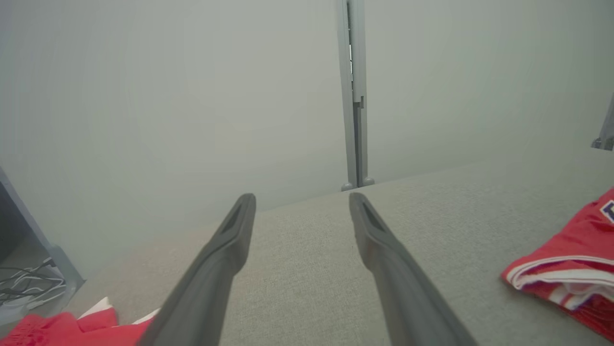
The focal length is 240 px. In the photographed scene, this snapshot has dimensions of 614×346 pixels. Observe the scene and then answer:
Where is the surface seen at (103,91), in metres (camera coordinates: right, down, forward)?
(-0.497, -0.185, 0.560)

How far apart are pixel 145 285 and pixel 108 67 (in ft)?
1.743

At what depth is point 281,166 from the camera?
0.719 m

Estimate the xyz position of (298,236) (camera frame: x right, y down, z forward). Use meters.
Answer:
(-0.012, 0.099, 0.338)

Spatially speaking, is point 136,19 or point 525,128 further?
point 525,128

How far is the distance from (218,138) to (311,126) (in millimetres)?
265

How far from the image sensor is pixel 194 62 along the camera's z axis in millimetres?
577

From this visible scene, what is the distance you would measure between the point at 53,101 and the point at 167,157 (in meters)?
0.288

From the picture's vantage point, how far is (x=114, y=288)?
306mm

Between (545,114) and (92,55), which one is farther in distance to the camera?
(545,114)

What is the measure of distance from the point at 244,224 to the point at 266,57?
60.4 cm

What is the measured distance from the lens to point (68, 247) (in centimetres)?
68.9

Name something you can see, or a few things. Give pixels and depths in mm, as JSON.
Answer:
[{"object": "grey wall post", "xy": [354, 96], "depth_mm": 685}]

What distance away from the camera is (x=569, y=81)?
0.788 meters

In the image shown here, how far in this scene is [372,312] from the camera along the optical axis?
0.698 ft

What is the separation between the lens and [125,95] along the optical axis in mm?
573

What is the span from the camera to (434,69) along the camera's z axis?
695 millimetres

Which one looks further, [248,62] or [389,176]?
[389,176]
